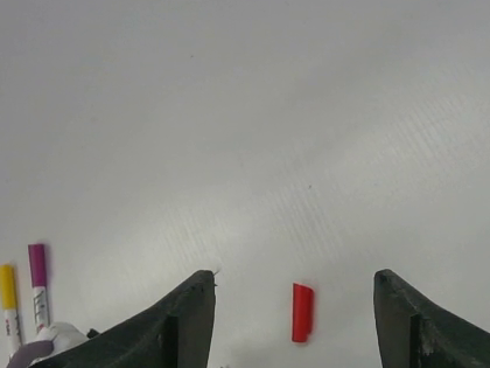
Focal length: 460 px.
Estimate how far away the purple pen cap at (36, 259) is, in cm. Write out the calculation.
Actual size ≈ 3.8 cm
Edges: (36, 243), (38, 285)
Size in the image = √((38 − 36)² + (285 − 243)²) = 42 px
Distance from the camera = focal length × actual size / size in the image = 460 × 3.8 / 42 = 41.6 cm
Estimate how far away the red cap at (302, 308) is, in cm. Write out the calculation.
Actual size ≈ 4.0 cm
Edges: (302, 342), (303, 285)
Size in the image = √((303 − 302)² + (342 − 285)²) = 57 px
Distance from the camera = focal length × actual size / size in the image = 460 × 4.0 / 57 = 32.3 cm
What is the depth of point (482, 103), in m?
0.31
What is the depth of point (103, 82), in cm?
42.5
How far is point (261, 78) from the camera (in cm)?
37.1
